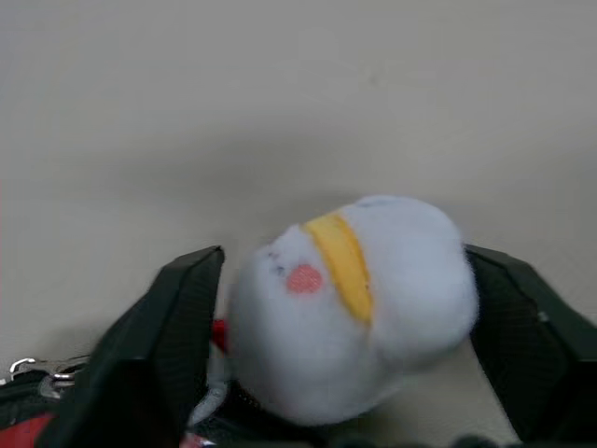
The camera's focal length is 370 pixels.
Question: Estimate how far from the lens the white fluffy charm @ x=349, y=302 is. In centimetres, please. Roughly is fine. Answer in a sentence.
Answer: The estimated depth of the white fluffy charm @ x=349, y=302 from the camera is 8 centimetres.

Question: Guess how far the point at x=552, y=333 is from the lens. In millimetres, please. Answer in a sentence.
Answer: The point at x=552, y=333 lies at roughly 63 millimetres from the camera.

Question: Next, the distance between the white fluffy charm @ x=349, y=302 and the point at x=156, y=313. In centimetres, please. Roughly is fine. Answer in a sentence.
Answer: The direct distance between the white fluffy charm @ x=349, y=302 and the point at x=156, y=313 works out to 4 centimetres.

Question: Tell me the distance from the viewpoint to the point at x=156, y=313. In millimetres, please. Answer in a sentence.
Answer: The z-distance from the camera to the point at x=156, y=313 is 66 millimetres.

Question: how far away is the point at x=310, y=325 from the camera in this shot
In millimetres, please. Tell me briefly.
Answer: The point at x=310, y=325 sits 76 millimetres from the camera.

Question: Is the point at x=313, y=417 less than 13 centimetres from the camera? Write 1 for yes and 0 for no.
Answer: 1

